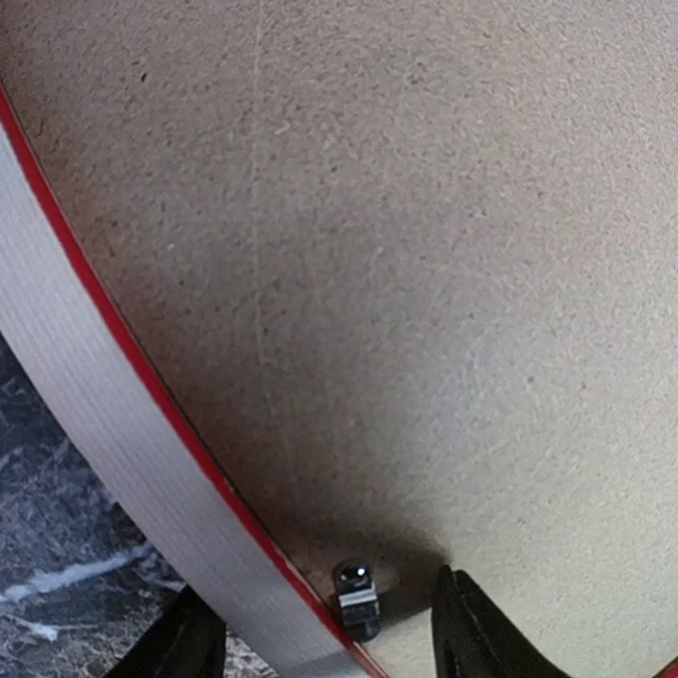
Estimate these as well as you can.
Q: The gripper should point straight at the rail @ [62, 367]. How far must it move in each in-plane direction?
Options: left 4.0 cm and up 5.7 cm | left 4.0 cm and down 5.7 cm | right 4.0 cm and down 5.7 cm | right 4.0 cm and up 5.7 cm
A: left 4.0 cm and up 5.7 cm
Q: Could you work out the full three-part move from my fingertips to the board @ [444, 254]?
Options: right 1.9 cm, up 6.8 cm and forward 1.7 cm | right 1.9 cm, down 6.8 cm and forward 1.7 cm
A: right 1.9 cm, up 6.8 cm and forward 1.7 cm
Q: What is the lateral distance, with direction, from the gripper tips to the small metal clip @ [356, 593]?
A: Right 0.6 cm.
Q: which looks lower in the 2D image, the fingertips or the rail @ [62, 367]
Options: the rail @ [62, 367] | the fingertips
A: the fingertips
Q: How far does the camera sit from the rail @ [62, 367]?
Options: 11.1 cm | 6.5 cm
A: 6.5 cm
